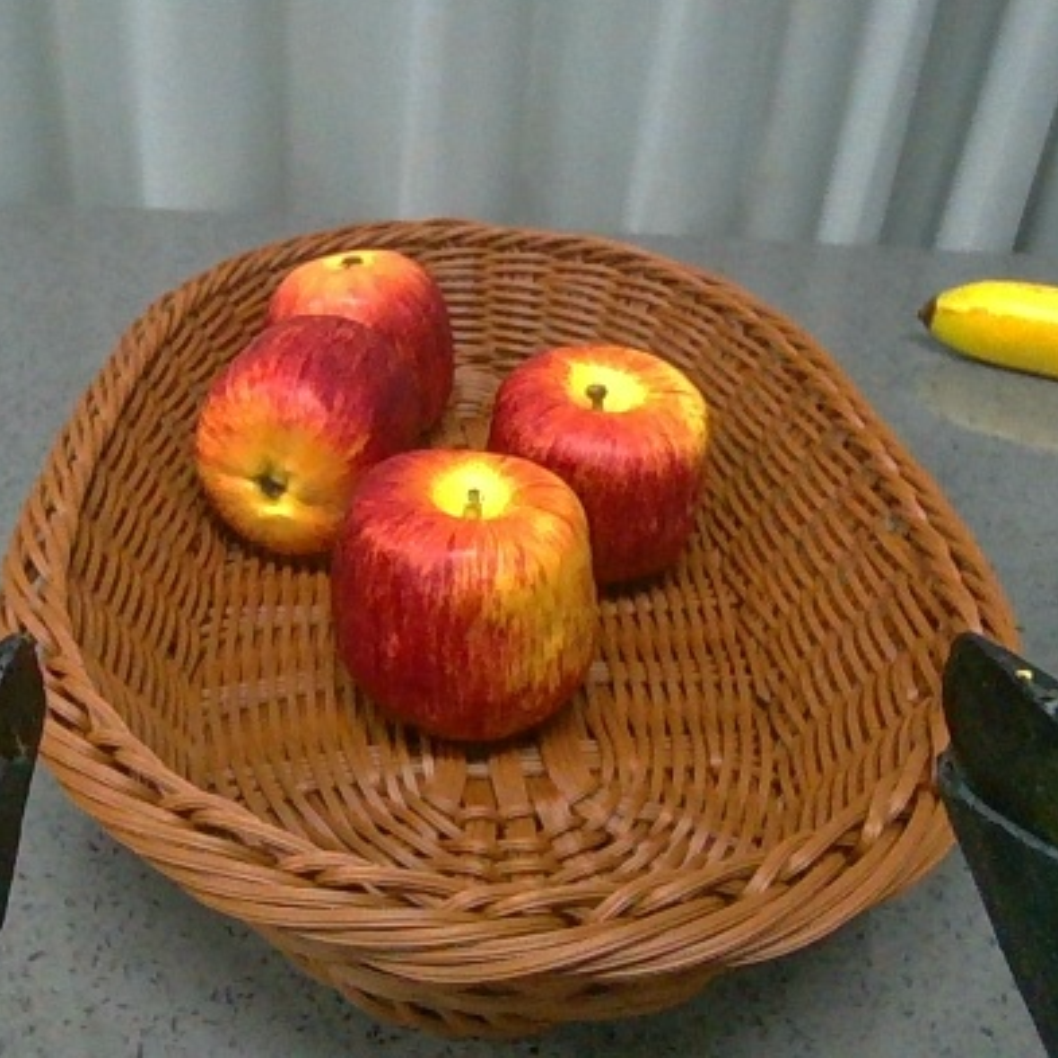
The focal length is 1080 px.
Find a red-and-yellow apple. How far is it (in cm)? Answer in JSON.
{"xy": [310, 405], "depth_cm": 30.8}
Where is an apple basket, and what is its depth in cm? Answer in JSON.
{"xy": [730, 795], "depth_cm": 26.1}
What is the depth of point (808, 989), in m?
0.230
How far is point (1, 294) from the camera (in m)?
0.547
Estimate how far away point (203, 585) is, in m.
0.323
